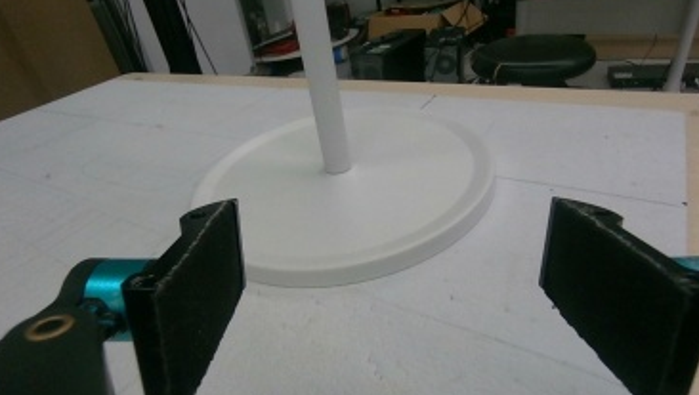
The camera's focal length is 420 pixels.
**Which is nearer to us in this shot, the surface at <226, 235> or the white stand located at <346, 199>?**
the surface at <226, 235>

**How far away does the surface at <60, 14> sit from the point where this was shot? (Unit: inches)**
roughly 51.2 in

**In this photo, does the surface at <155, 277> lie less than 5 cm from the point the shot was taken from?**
no

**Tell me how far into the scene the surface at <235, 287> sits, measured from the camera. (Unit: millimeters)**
roughly 99 mm

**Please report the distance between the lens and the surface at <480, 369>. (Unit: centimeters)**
roughly 15.9 cm

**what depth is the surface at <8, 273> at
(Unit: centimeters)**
roughly 26.5 cm

